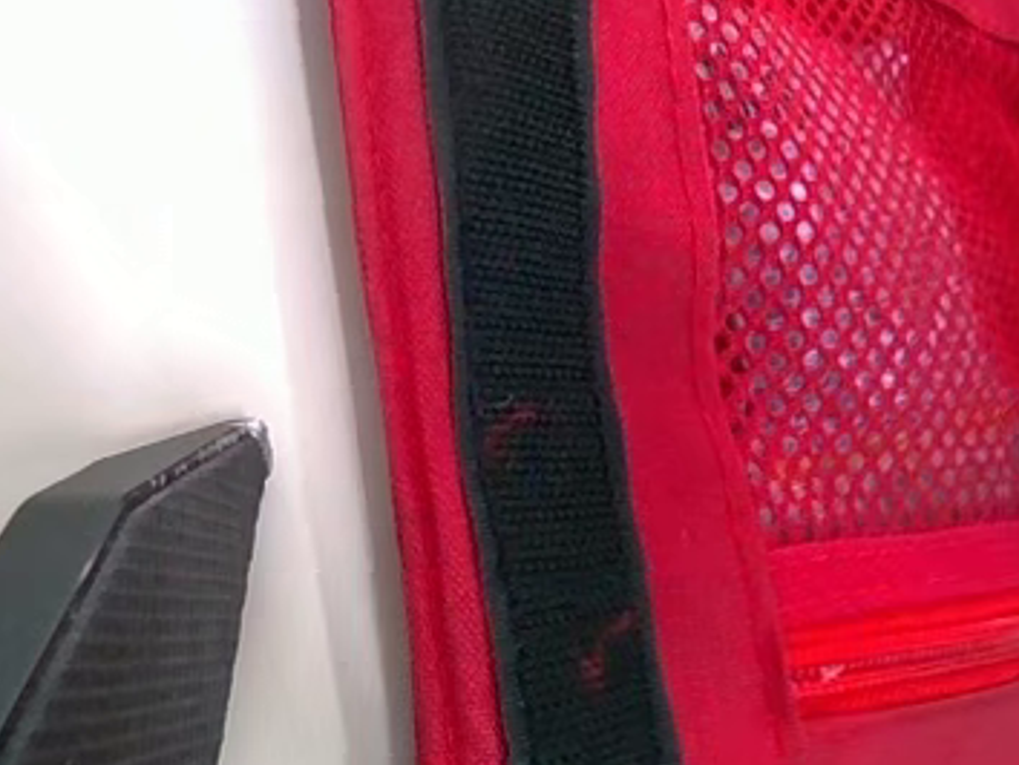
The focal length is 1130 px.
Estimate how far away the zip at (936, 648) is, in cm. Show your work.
True size ≈ 1.2 cm
Edges: (929, 607), (945, 698)
Apparent size = √((945 - 929)² + (698 - 607)²) = 92 px
Depth = focal length × true size / apparent size = 1130 × 1.2 / 92 = 14.7 cm
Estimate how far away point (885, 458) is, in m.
0.151
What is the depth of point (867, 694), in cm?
13.6
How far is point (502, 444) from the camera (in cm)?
11.1
